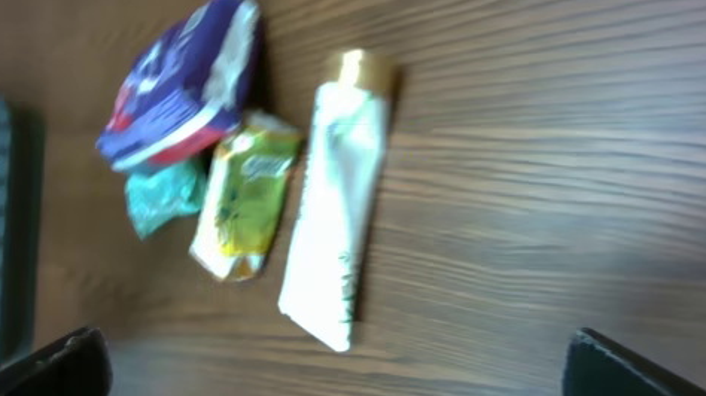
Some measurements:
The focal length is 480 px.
(1) Going by the photo, to move the tube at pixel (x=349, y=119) to where the purple packet at pixel (x=177, y=109) is, would you go right or left?
1. right 2. left
Solution: 2
(2) Toward the teal packet at pixel (x=167, y=192): must the tube shift left or right in the frame?
1. right 2. left
Solution: 2
(3) Is the 36 centimetres opening of the gripper wide enough for the purple packet at pixel (x=177, y=109)?
1. Yes 2. No
Solution: 1
(4) In this photo, which way must the purple packet at pixel (x=177, y=109) travel vertically to reach the teal packet at pixel (x=167, y=192): up or down?
1. down 2. up
Solution: 1
(5) Does the yellow-green packet at pixel (x=253, y=161) measure less than 2.6 centimetres in width?
1. No 2. Yes
Solution: 1
(6) Estimate the width of the tube: is it below 3 centimetres?
1. Yes 2. No
Solution: 2
